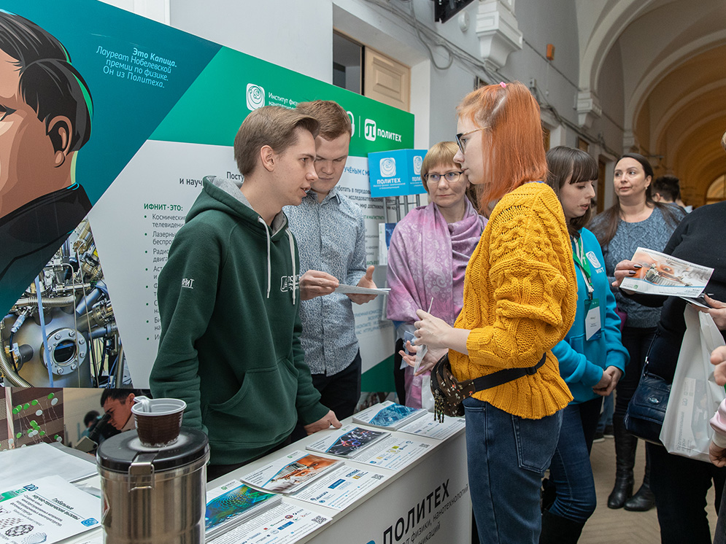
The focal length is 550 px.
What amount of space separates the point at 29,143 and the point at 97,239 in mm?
336

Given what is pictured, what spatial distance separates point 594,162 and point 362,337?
159 centimetres

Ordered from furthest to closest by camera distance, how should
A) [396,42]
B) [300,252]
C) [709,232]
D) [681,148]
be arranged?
1. [681,148]
2. [396,42]
3. [300,252]
4. [709,232]

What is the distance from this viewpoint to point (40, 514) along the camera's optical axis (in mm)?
1182

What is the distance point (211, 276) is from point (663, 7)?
35.8 feet

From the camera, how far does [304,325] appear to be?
7.85 feet

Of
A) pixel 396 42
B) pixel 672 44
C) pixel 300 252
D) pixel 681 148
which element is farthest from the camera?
pixel 681 148

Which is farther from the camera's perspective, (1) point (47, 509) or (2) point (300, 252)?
(2) point (300, 252)

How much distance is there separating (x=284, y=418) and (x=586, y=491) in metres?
1.04

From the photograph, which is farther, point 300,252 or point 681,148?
point 681,148

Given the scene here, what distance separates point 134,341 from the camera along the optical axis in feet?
6.28

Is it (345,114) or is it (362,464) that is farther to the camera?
(345,114)

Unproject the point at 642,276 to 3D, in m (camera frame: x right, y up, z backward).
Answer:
(0.97, -0.02, -1.87)

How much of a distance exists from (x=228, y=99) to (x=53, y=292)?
3.28ft

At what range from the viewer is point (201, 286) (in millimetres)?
1414

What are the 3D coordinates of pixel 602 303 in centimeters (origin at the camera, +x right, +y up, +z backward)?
(97, -13, -220)

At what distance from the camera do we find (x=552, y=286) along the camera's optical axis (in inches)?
49.8

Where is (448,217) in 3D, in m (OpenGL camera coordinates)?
(0.45, 0.29, -2.89)

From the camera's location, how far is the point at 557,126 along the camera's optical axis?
7357 millimetres

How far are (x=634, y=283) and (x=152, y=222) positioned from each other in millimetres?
1678

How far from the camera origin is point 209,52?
6.93 feet

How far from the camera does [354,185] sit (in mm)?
3113

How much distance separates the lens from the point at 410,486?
5.20 ft
